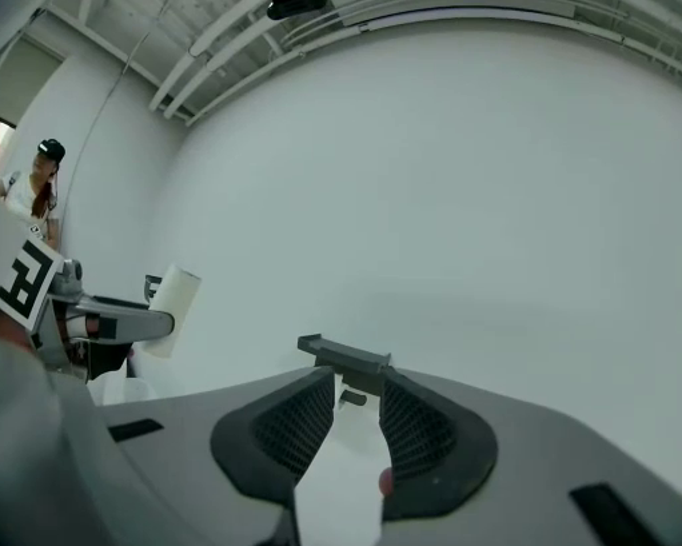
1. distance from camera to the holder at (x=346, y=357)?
Somewhere near 332mm.
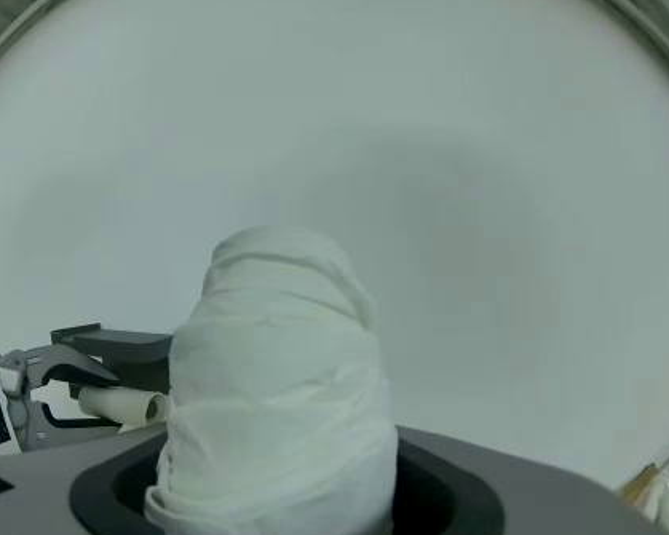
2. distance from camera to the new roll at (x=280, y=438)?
Somewhere near 53mm.
